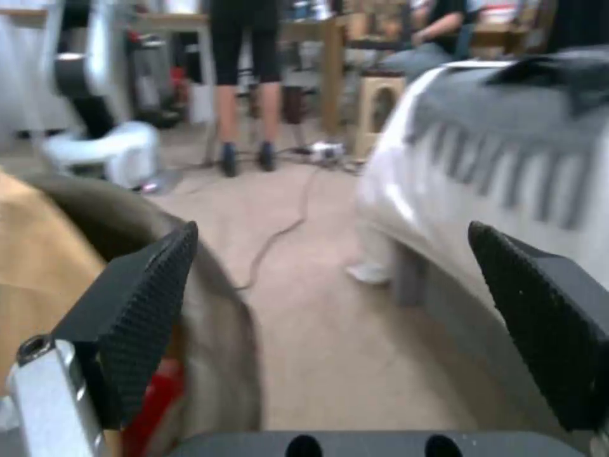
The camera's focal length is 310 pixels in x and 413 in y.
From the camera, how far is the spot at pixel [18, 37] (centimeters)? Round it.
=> About 203 cm.
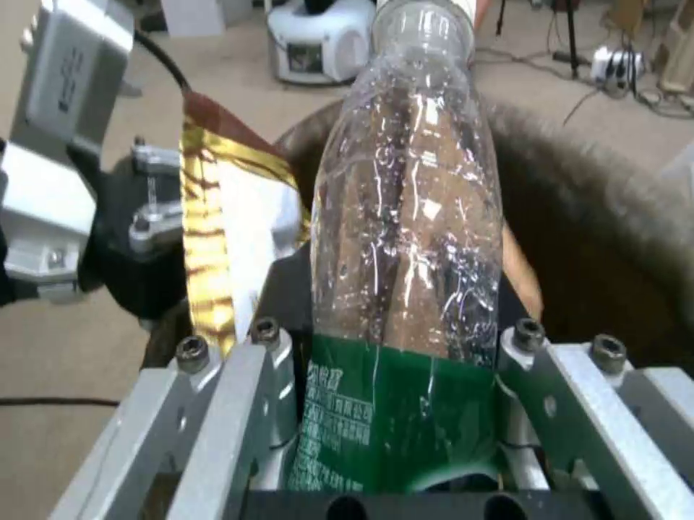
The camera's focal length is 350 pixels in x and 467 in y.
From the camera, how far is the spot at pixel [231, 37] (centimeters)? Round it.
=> About 229 cm.
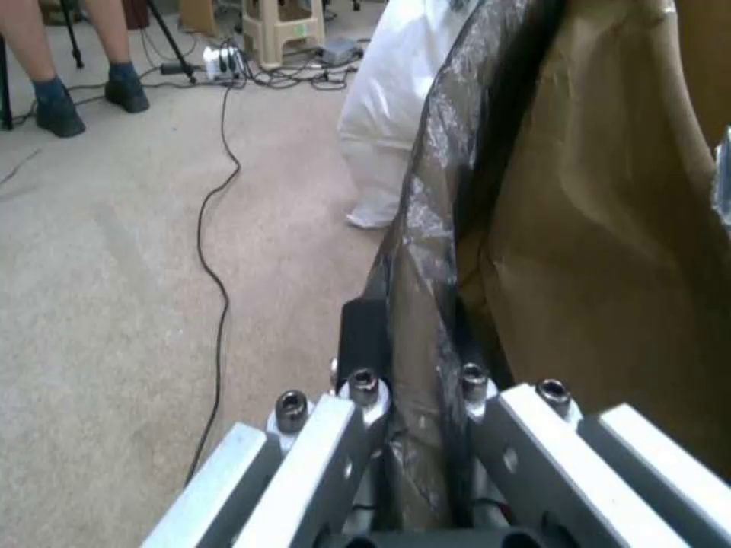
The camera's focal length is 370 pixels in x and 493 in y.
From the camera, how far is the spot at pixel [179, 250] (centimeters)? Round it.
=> About 90 cm.
